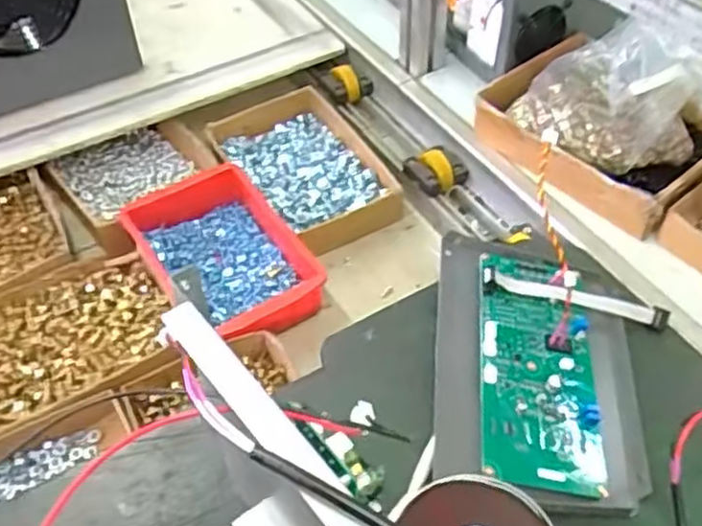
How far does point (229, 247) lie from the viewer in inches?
31.02

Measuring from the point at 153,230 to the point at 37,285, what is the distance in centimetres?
12.2

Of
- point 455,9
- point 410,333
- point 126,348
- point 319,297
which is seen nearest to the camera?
point 410,333

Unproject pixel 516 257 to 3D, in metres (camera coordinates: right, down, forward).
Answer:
(0.141, -0.005, 0.624)

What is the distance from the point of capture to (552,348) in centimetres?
57.0

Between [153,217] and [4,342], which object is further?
[153,217]

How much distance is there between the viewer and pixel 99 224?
0.789 m

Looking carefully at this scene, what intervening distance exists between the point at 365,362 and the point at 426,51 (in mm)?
422

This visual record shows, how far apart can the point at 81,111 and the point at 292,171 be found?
24.9 centimetres

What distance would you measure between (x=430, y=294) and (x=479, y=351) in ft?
0.301

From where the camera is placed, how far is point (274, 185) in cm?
81.5

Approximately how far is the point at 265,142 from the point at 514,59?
0.301 meters

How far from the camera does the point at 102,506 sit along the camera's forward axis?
532 mm

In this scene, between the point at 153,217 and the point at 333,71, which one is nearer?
the point at 153,217

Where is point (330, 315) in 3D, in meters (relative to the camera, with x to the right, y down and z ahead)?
(-0.021, 0.054, 0.760)

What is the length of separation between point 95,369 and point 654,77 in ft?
1.851

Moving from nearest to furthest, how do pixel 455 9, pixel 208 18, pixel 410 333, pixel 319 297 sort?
pixel 410 333 < pixel 319 297 < pixel 455 9 < pixel 208 18

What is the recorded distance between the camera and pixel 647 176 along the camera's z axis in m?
0.712

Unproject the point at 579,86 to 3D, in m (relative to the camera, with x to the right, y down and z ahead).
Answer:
(0.236, -0.182, 0.751)

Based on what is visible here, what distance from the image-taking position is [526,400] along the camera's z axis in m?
0.532

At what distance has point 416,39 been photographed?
850mm

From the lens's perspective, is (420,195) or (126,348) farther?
(420,195)

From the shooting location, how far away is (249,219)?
801 millimetres
